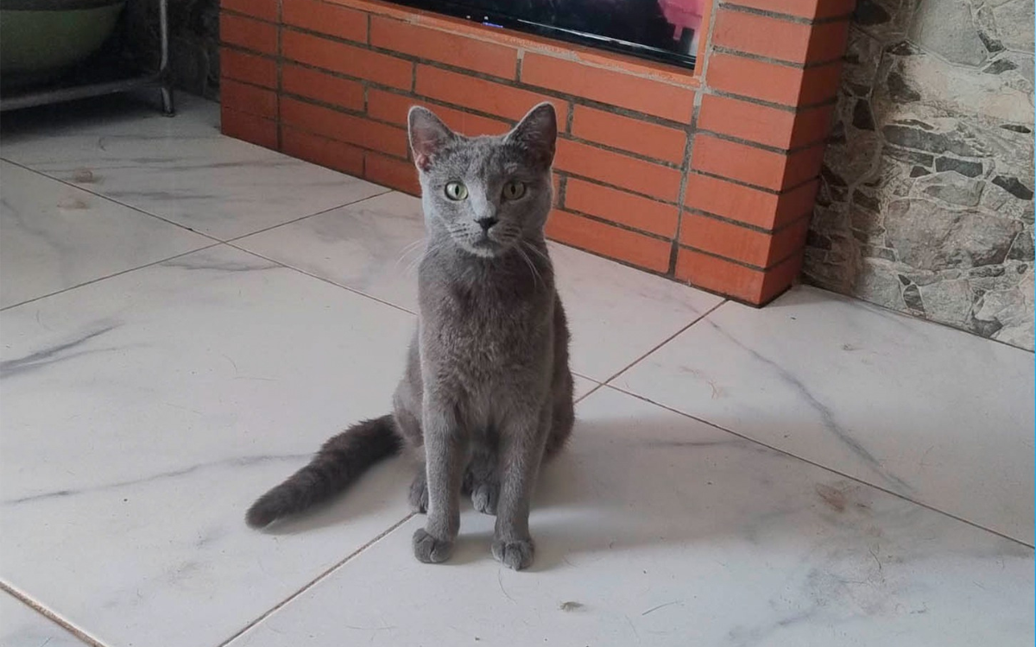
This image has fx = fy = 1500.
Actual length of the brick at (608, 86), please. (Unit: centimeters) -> 22.6 centimeters
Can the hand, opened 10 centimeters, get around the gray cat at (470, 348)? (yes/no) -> no
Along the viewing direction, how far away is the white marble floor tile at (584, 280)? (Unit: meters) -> 1.921 meters
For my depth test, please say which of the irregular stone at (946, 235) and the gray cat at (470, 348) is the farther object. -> the irregular stone
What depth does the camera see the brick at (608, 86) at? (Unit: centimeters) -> 192.1 centimeters
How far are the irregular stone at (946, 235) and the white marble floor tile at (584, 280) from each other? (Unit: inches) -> 17.9 inches
